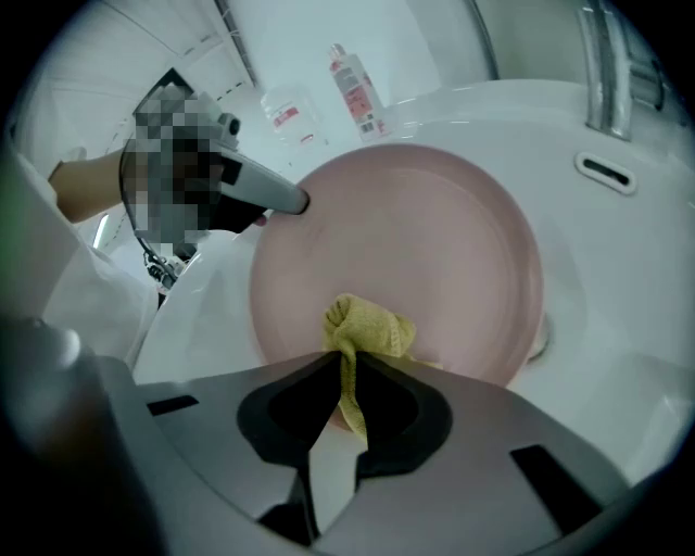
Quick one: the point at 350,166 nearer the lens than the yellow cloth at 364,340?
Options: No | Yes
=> No
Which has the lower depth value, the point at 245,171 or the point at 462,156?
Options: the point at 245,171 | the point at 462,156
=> the point at 245,171
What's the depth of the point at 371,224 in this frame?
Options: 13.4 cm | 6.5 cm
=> 13.4 cm
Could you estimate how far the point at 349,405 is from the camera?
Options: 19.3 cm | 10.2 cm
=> 10.2 cm
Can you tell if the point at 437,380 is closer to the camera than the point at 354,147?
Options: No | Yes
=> Yes
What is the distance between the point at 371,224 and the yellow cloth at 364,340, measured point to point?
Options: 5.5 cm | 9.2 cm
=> 9.2 cm
